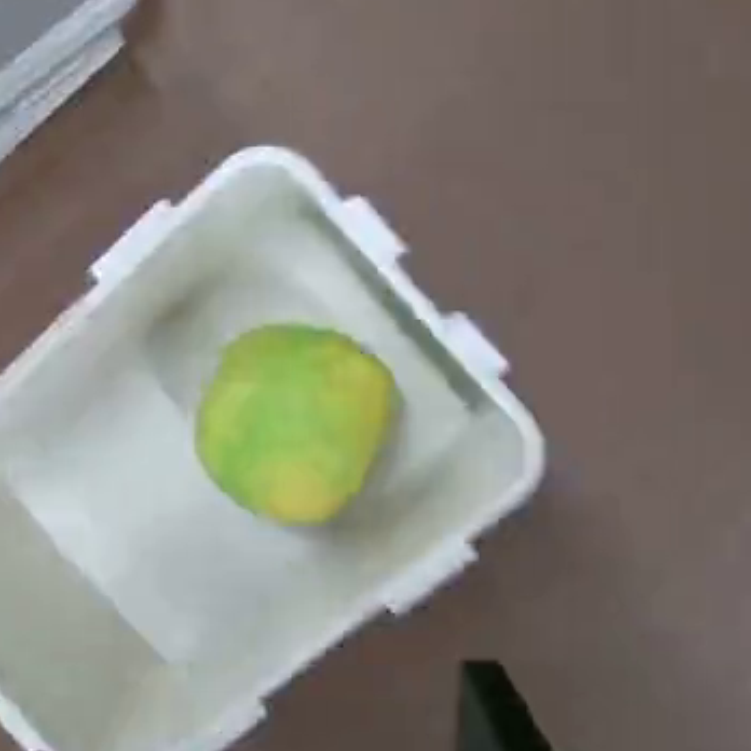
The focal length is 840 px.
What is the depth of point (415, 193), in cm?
37.0
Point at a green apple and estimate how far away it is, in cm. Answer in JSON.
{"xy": [296, 421], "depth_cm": 33.2}
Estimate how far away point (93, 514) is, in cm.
40.9
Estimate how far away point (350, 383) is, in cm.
34.0
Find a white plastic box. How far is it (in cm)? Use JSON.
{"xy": [78, 318], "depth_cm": 29.2}
